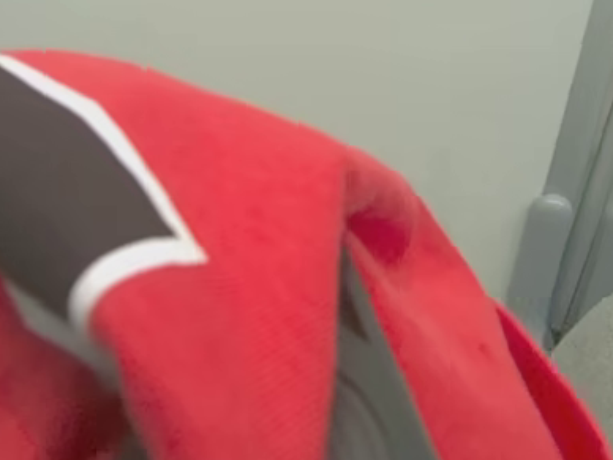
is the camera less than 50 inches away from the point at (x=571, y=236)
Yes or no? yes
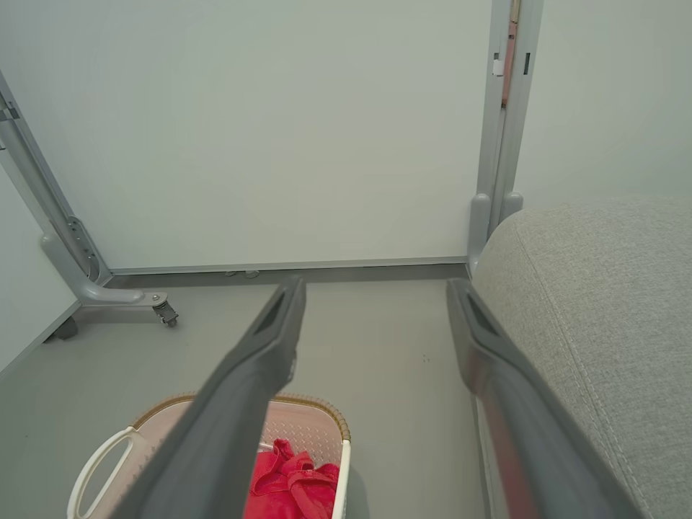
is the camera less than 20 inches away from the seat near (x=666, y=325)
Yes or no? yes
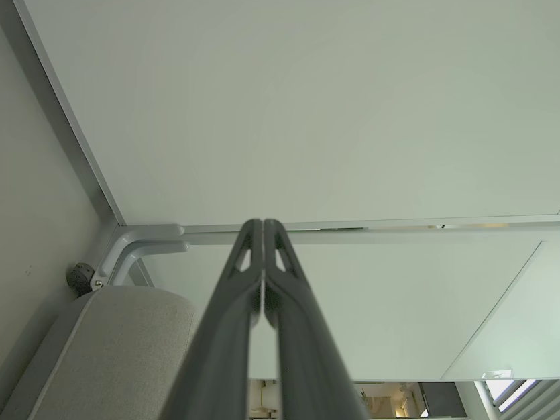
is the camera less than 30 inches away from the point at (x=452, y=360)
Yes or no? no
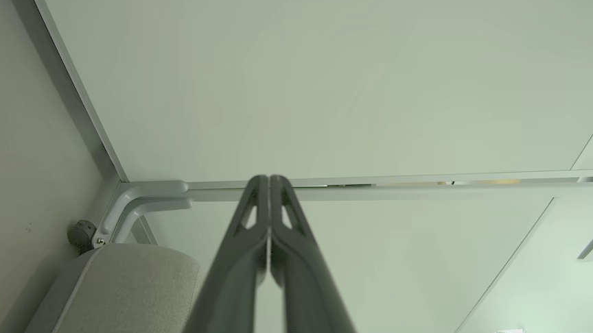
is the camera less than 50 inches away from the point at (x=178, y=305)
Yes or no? yes
